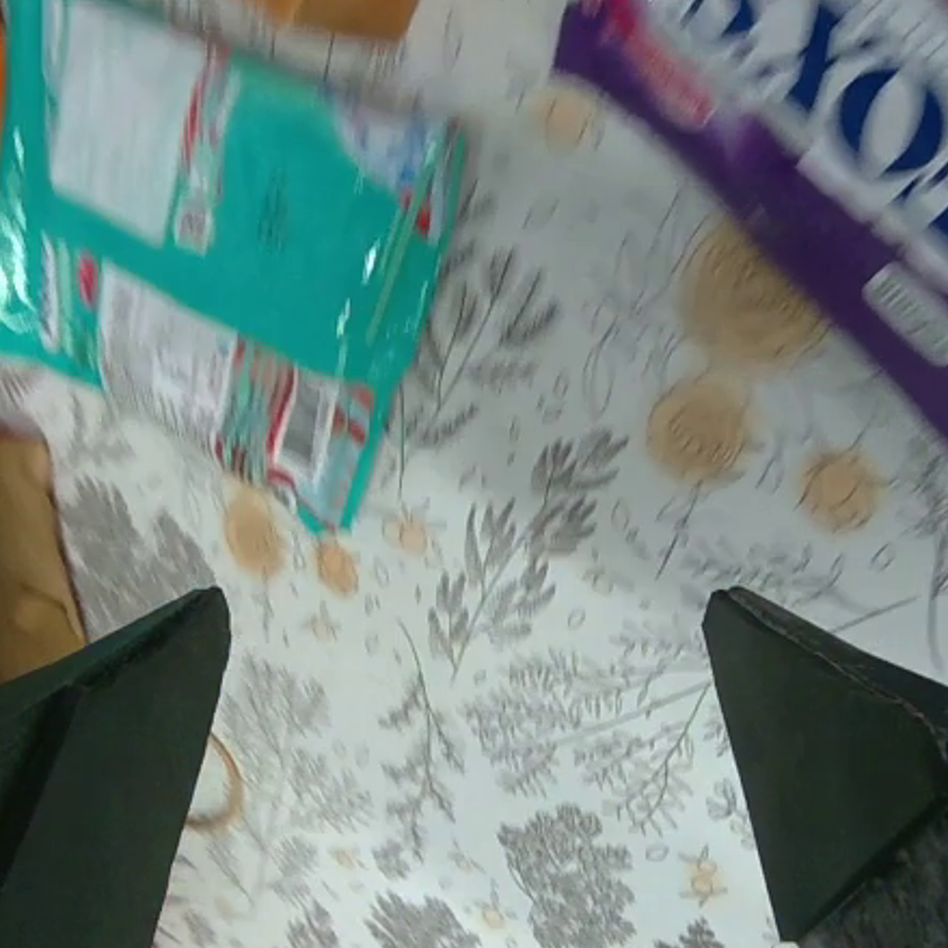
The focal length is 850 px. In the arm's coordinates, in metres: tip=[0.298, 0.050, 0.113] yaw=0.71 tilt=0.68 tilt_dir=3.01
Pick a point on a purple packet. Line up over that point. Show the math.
Purple packet: pixel (931, 145)
Spot straight below the gripper: (654, 447)
Gap right in the image: about 0.057 m
Gap up in the image: about 0.077 m
Image right, in the arm's axes = (cos(yaw), sin(yaw)) = (cos(0.71), sin(0.71)) = (0.758, 0.652)
Image up, in the arm's axes = (-sin(yaw), cos(yaw)) = (-0.652, 0.758)
Move = gap right * image right + gap up * image up = 0.057 * (0.758, 0.652) + 0.077 * (-0.652, 0.758) = (-0.007, 0.096) m
Goal = tip + move = (0.298, 0.050) + (-0.007, 0.096) = (0.291, 0.146) m
Length of the move = sqrt((-0.007)^2 + 0.096^2) = 0.096 m
Lined up before the move (within 0.02 m)? 0.096 >= 0.02, so no
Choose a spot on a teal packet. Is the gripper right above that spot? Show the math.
Teal packet: pixel (221, 232)
Spot straight below the gripper: (654, 447)
Gap right in the image: about -0.127 m
Gap up in the image: about 0.056 m
Image right, in the arm's axes = (cos(yaw), sin(yaw)) = (cos(0.71), sin(0.71)) = (0.758, 0.652)
Image up, in the arm's axes = (-sin(yaw), cos(yaw)) = (-0.652, 0.758)
Move = gap right * image right + gap up * image up = -0.127 * (0.758, 0.652) + 0.056 * (-0.652, 0.758) = (-0.133, -0.040) m
Goal = tip + move = (0.298, 0.050) + (-0.133, -0.040) = (0.165, 0.010) m
Length of the move = sqrt((-0.133)^2 + (-0.040)^2) = 0.139 m
Lined up (within 0.02 m)? 0.139 >= 0.02, so no
